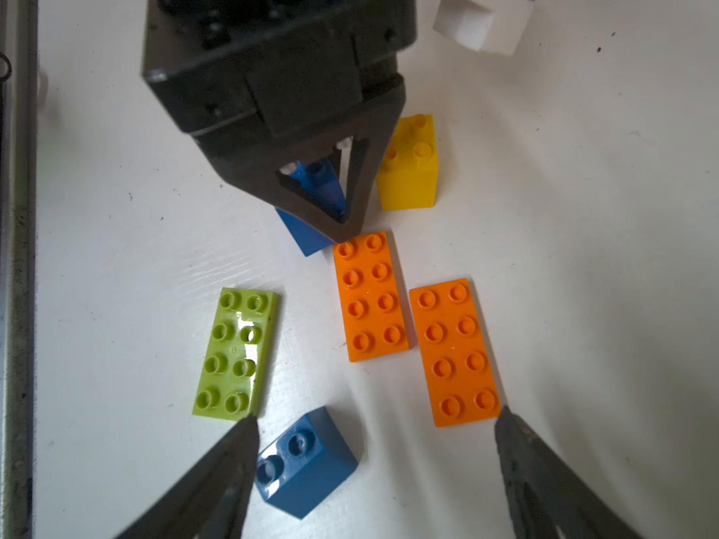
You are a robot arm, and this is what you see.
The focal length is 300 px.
Between point (294, 77) and point (88, 458), the more distant from the lens is point (88, 458).
In this photo, of point (298, 151) and point (382, 298), the more distant one is point (382, 298).
From the lens, point (357, 358) is about 16.0 centimeters away.
